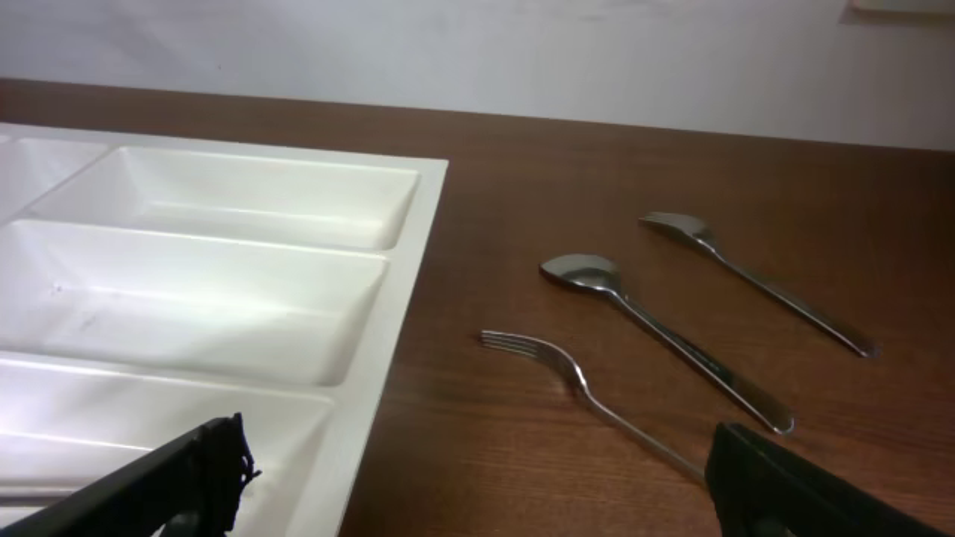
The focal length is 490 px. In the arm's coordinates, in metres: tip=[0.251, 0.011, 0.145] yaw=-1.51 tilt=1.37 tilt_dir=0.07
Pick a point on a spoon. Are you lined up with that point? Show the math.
Spoon: pixel (582, 270)
Where the gripper would land if lowered vertically: below the picture
Offset right in the picture: about 0.075 m
Offset up in the picture: about 0.229 m
Picture right, in the arm's axes = (cos(yaw), sin(yaw)) = (cos(-1.51), sin(-1.51)) = (0.061, -0.998)
Picture up, in the arm's axes = (-sin(yaw), cos(yaw)) = (0.998, 0.061)
Move = offset right * picture right + offset up * picture up = 0.075 * (0.061, -0.998) + 0.229 * (0.998, 0.061) = (0.233, -0.061) m
Goal = tip + move = (0.251, 0.011) + (0.233, -0.061) = (0.484, -0.050) m
Distance to move = sqrt(0.233^2 + (-0.061)^2) = 0.241 m
Lined up (within 0.02 m)? 0.241 >= 0.02, so no
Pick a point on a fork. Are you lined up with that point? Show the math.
Fork: pixel (684, 225)
Where the gripper would land if lowered vertically: below the picture
Offset right in the picture: about 0.171 m
Offset up in the picture: about 0.291 m
Picture right, in the arm's axes = (cos(yaw), sin(yaw)) = (cos(-1.51), sin(-1.51)) = (0.061, -0.998)
Picture up, in the arm's axes = (-sin(yaw), cos(yaw)) = (0.998, 0.061)
Move = offset right * picture right + offset up * picture up = 0.171 * (0.061, -0.998) + 0.291 * (0.998, 0.061) = (0.301, -0.153) m
Goal = tip + move = (0.251, 0.011) + (0.301, -0.153) = (0.552, -0.142) m
Distance to move = sqrt(0.301^2 + (-0.153)^2) = 0.338 m
Lined up (within 0.02 m)? 0.338 >= 0.02, so no
